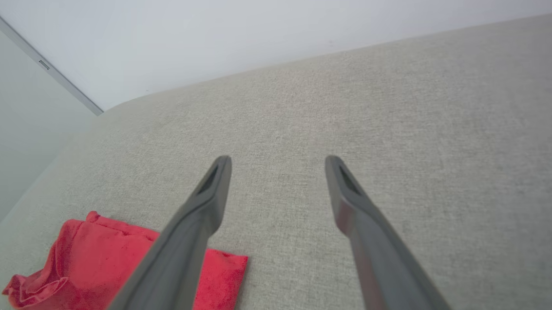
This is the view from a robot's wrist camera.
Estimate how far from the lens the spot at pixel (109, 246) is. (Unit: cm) 23.5 centimeters
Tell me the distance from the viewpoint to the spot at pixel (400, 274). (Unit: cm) 5.9 centimeters
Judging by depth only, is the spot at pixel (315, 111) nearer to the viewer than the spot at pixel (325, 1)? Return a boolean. true
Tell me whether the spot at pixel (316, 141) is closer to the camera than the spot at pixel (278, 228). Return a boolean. false
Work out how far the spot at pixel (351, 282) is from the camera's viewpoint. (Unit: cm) 16.1 centimeters
